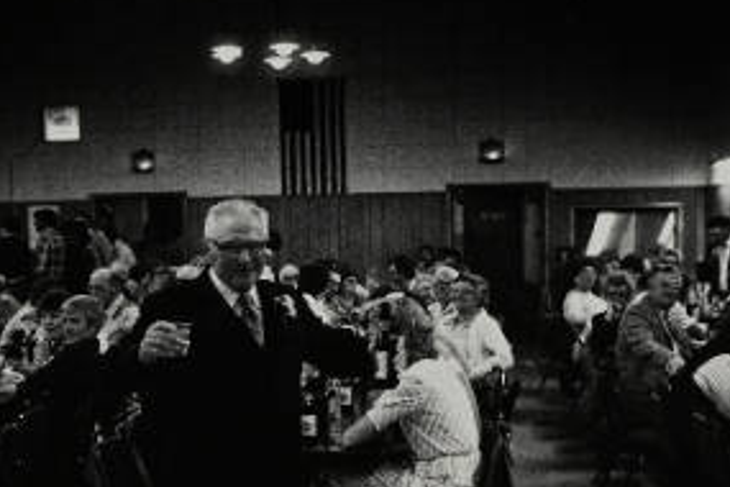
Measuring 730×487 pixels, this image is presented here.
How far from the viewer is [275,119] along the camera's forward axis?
59.8ft

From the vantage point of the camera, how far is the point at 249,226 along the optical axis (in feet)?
12.1

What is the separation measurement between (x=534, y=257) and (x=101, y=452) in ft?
44.1

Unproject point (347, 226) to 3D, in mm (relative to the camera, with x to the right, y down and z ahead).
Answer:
(-260, -222, 18052)

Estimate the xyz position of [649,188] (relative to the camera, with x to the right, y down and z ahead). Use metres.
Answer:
(3.80, -0.72, 17.80)

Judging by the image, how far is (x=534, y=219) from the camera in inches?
709

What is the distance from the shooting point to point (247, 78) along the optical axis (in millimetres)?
18253

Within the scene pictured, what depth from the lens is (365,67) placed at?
18.1 metres

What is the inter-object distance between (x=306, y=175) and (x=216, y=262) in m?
14.4

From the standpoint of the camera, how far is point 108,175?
18248mm

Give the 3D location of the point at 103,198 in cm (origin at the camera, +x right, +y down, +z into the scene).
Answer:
(-371, -64, 1821)

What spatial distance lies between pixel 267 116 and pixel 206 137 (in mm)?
909

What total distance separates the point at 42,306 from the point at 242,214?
512 centimetres

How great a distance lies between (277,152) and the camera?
59.7 ft

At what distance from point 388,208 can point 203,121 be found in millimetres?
2868

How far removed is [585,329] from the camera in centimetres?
1043

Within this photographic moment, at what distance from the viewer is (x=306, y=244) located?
1805 centimetres

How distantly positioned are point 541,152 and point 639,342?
10.8m
